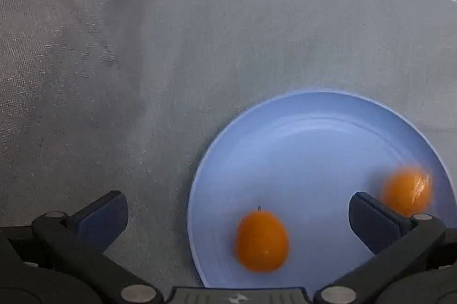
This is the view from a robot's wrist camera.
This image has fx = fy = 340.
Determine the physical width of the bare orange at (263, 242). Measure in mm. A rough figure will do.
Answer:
34 mm.
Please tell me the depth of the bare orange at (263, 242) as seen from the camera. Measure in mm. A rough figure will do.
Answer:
193 mm.
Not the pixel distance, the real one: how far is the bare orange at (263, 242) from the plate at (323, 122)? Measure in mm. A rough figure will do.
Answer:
108 mm.
